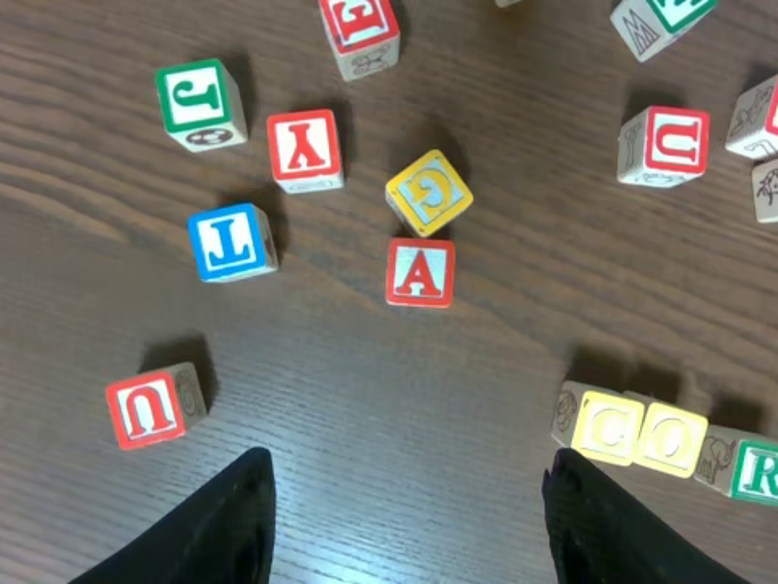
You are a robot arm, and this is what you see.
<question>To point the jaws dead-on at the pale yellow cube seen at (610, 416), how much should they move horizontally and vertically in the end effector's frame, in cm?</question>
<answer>Right: 9.4 centimeters, down: 8.6 centimeters.</answer>
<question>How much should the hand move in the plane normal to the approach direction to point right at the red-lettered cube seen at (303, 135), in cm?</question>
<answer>Left: 4.6 centimeters, up: 3.1 centimeters.</answer>
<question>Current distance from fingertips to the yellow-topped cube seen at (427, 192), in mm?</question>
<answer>~165 millimeters.</answer>
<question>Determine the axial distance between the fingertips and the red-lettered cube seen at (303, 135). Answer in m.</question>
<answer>~0.173 meters.</answer>
